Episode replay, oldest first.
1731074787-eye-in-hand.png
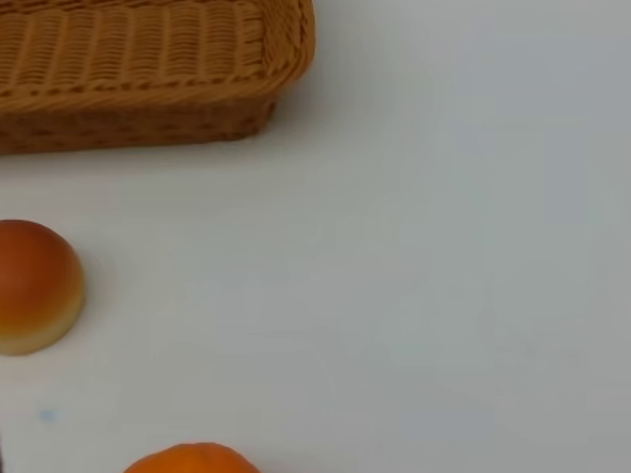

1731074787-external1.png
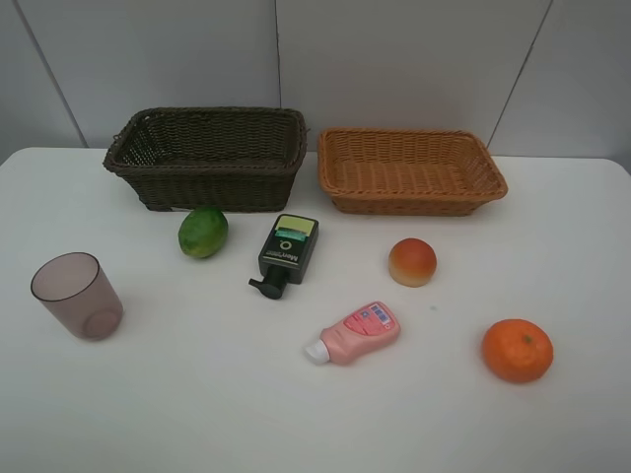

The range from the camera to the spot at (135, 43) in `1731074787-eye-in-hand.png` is 24 inches.
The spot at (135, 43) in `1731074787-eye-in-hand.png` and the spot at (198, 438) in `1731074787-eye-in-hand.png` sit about 12 inches from each other.
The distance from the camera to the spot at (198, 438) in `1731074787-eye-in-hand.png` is 17 inches.
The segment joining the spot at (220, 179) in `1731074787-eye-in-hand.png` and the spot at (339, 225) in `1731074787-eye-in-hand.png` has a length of 3 inches.
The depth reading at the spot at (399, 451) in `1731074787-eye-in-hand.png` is 16 inches.
